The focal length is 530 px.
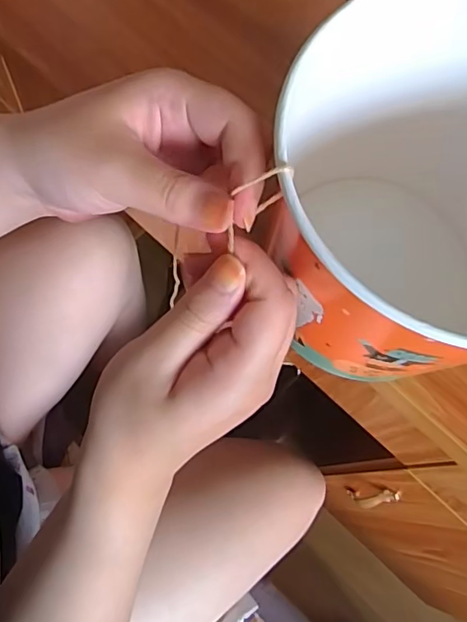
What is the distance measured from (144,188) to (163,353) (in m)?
0.07

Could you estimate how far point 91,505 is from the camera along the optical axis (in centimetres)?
24.7

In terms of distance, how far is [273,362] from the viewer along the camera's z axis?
0.741 ft

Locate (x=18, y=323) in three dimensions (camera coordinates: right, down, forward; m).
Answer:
(-0.218, 0.015, 0.513)

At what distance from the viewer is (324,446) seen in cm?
91.0

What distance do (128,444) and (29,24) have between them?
0.31m

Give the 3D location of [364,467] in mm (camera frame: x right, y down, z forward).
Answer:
(144, 180, 591)

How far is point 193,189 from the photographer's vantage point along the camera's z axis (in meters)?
0.22

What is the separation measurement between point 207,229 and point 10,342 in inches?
14.35

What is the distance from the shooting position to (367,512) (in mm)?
699

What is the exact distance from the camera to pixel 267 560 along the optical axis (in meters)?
0.49

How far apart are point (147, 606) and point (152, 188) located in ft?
1.27

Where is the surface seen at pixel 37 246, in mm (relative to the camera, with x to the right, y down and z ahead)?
(-201, -62, 528)

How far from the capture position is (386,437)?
1.542ft

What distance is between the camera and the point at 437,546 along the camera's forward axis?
0.58 metres

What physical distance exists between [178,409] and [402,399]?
170 mm

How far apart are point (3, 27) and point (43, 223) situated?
0.19m

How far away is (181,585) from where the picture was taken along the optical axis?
448mm
